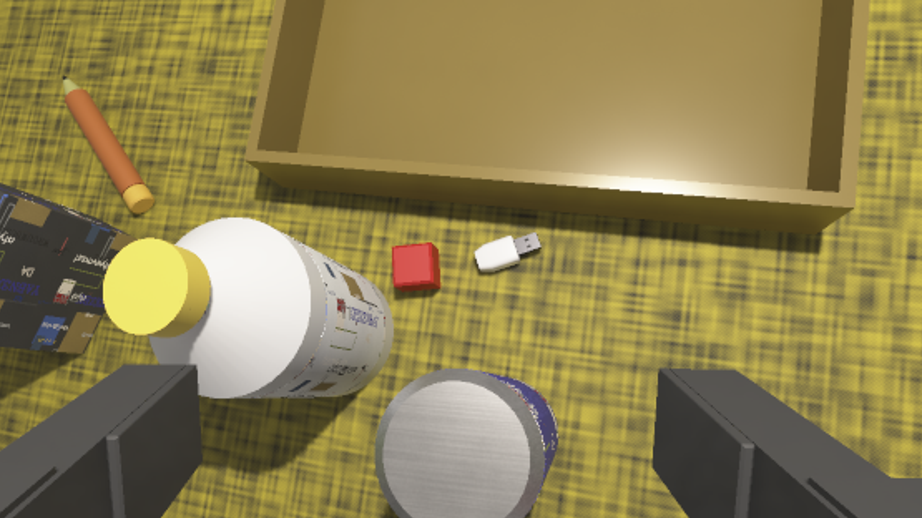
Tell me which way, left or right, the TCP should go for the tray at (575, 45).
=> Right, no doubt.
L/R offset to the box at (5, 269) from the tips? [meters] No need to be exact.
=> 0.20 m left.
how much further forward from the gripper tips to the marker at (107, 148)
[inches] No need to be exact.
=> 10 in.
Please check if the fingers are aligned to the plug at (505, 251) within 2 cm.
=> no
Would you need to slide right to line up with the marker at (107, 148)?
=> no
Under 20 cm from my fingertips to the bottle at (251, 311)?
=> yes
